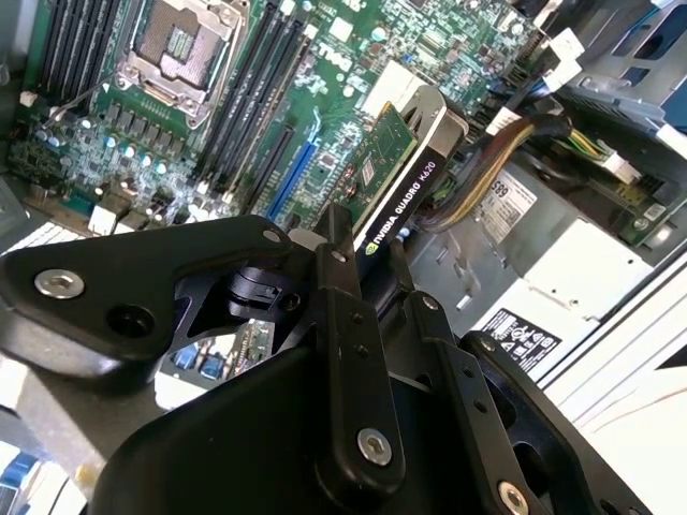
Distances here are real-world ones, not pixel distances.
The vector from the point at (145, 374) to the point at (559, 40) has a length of 30.0 centimeters.
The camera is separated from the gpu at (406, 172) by 13.4 centimeters.
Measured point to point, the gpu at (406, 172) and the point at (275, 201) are 23.7 centimeters apart.
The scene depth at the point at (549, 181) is 31.3 centimeters.
